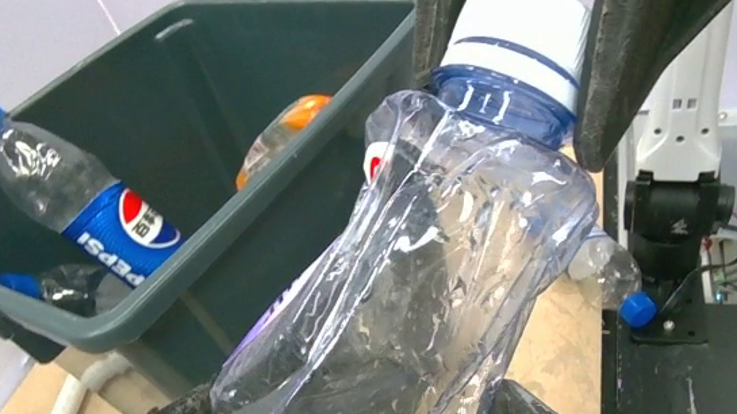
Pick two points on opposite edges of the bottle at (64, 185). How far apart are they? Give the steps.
True span ≈ 6.0 cm
Edge pixels: (40, 222), (87, 153)
Span in pixels = √((87 - 40)² + (222 - 153)²) = 83 px
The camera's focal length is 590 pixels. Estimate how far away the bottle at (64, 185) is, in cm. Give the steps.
Depth = focal length × true span / span in pixels = 590 × 6.0 / 83 = 42.7 cm
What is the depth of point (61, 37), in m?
0.822
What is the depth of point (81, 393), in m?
0.687
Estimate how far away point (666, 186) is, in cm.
50.7
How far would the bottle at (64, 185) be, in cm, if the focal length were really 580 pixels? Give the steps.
Depth = focal length × true span / span in pixels = 580 × 6.0 / 83 = 41.9 cm
